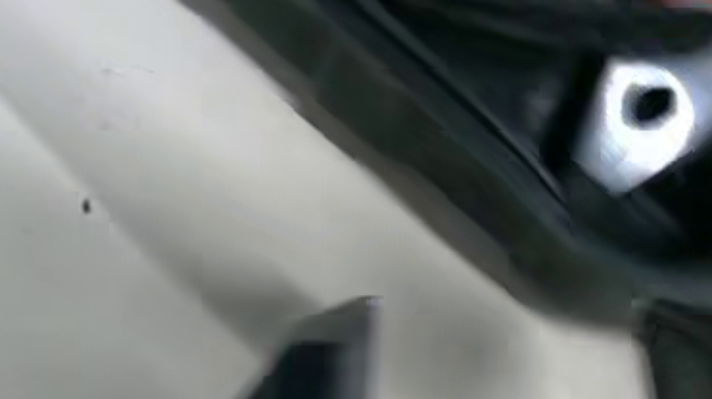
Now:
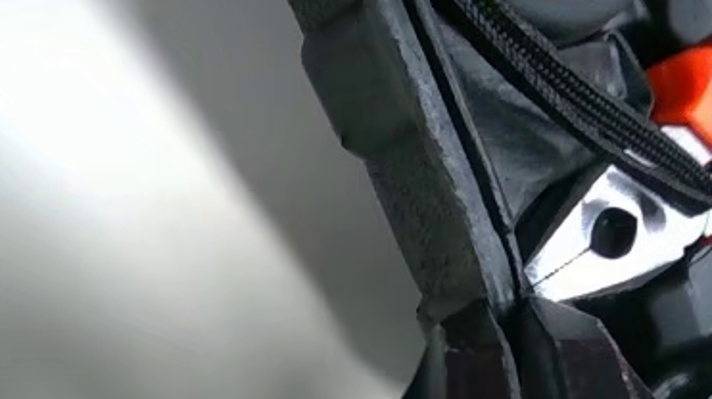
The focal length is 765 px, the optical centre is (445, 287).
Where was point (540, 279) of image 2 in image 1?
moved
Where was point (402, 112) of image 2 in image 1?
on the gripper
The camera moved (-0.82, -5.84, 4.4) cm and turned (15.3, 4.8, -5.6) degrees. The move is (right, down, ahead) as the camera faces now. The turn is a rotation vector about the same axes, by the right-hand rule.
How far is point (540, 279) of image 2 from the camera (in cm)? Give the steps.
Same point in image 1: it moved, so can't triangulate
Depth by eye ≈ 10.6 cm
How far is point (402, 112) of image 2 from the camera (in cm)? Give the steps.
Same point in image 1: it moves with the camera, so can't triangulate
Depth by eye ≈ 9.3 cm
